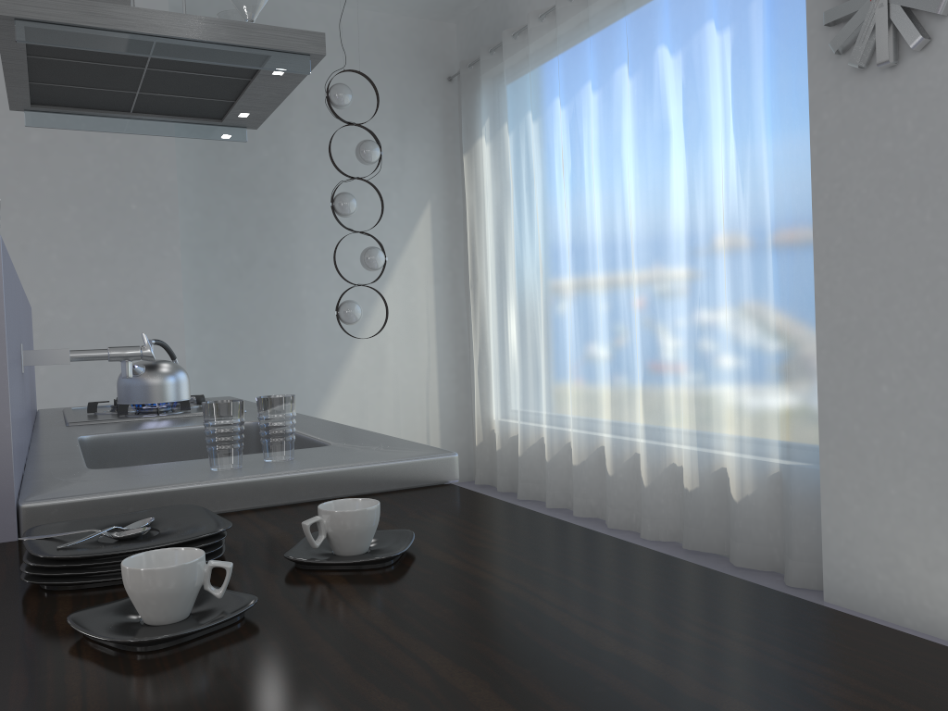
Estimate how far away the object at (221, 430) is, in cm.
144.2
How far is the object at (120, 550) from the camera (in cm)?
104.3
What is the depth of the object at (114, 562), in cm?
104.3
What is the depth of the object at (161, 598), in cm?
81.2
